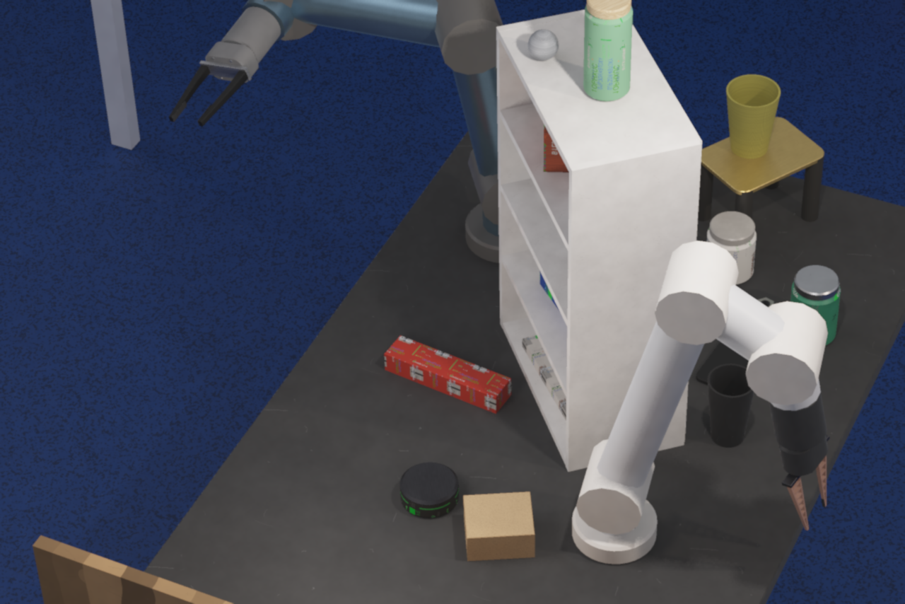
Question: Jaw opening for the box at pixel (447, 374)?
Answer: 6 cm

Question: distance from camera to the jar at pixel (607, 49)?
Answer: 334 cm

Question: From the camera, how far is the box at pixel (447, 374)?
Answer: 379 cm

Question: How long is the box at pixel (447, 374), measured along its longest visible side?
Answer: 20 cm

